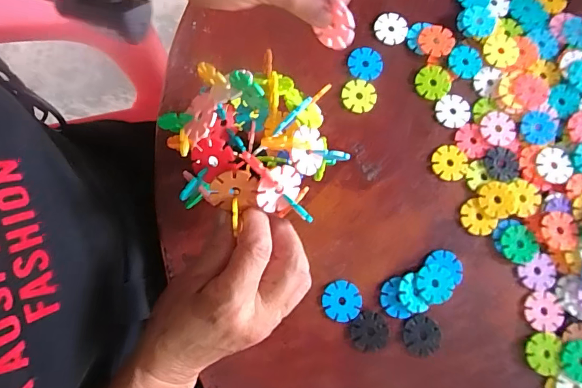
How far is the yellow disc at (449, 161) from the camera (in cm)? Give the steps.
Edge pixels: (430, 163), (468, 163)
True span ≈ 3.4 cm
Span in pixels = 468 - 430 = 38 px
Focal length ≈ 410 px
Depth = focal length × true span / span in pixels = 410 × 3.4 / 38 = 36.7 cm
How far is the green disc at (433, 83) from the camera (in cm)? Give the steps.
Edge pixels: (414, 83), (452, 83)
True span ≈ 3.6 cm
Span in pixels = 452 - 414 = 38 px
Depth = focal length × true span / span in pixels = 410 × 3.6 / 38 = 38.8 cm
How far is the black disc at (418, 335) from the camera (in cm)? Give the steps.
Edge pixels: (422, 313), (422, 357)
True span ≈ 3.5 cm
Span in pixels = 357 - 313 = 44 px
Depth = focal length × true span / span in pixels = 410 × 3.5 / 44 = 32.6 cm
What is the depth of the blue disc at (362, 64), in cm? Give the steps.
Edge pixels: (346, 64), (383, 64)
True span ≈ 3.5 cm
Span in pixels = 383 - 346 = 37 px
Depth = focal length × true span / span in pixels = 410 × 3.5 / 37 = 38.8 cm
